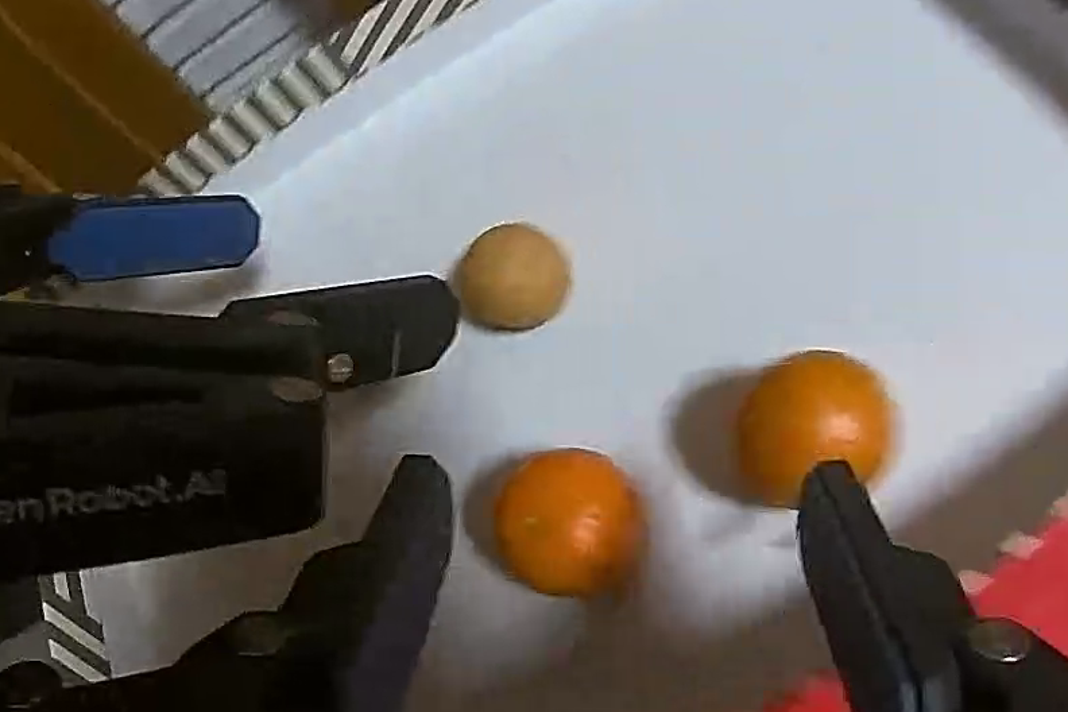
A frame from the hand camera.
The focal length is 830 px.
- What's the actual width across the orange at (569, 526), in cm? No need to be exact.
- Roughly 3 cm.
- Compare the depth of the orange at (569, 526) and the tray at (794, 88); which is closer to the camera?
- The orange.
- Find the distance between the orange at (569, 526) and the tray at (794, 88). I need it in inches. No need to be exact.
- Roughly 5 in.
